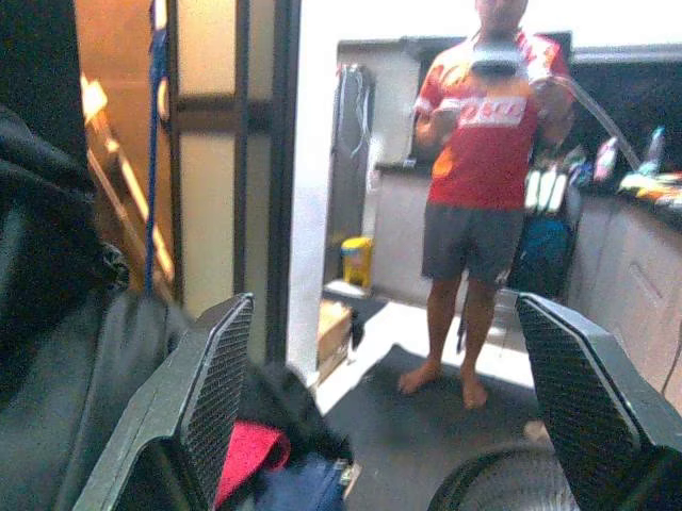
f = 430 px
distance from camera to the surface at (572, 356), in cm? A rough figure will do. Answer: Roughly 9 centimetres
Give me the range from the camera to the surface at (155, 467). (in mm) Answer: Roughly 67 millimetres
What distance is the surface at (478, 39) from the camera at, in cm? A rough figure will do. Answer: Roughly 133 centimetres
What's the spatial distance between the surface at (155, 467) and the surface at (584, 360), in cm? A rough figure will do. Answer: Roughly 8 centimetres
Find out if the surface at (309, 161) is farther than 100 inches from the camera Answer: No
